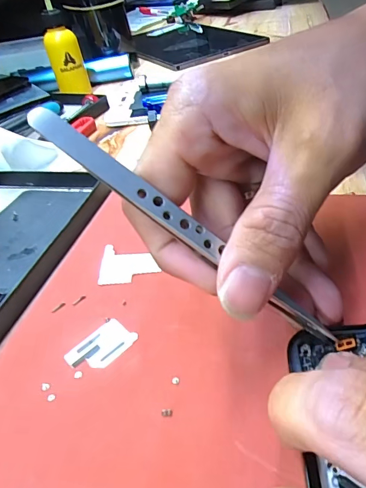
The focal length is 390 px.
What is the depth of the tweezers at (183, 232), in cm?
13.8
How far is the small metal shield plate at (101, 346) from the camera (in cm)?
16.1
